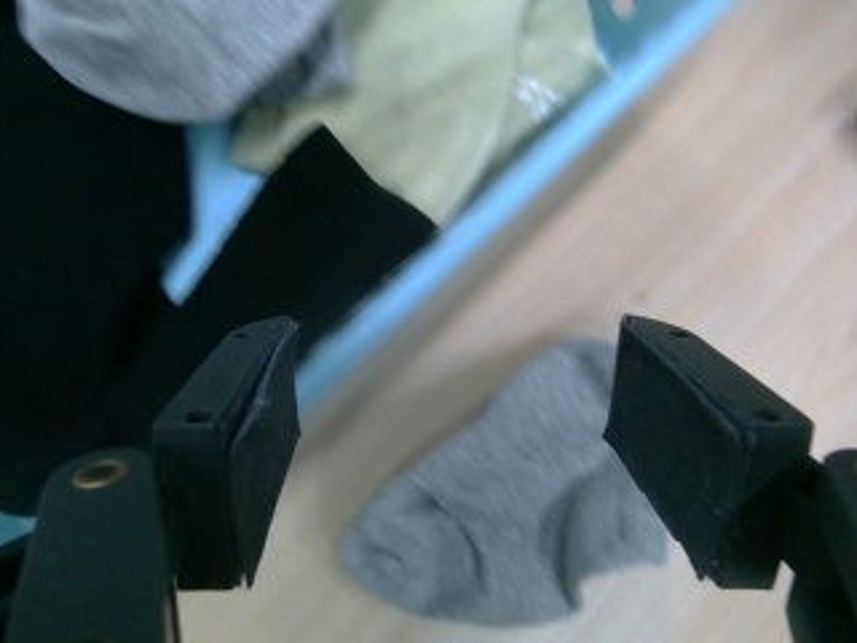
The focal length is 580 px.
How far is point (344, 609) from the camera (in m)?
0.199
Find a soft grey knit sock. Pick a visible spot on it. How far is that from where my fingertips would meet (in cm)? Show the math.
Where the fingertips would meet: pixel (448, 360), depth ≈ 11.4 cm
Soft grey knit sock: pixel (518, 515), depth ≈ 19.1 cm
Ahead = object depth - fingertip depth = 19.1 - 11.4 = 7.7 cm
Right of the fingertips ≈ 2.9 cm
Down from the fingertips ≈ 5.6 cm
Straight-line distance = sqrt(ahead^2 + right^2 + down^2) = sqrt(7.7^2 + 2.9^2 + 5.6^2) = 10.0 cm
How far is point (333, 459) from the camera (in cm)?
20.2
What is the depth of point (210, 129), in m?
0.195
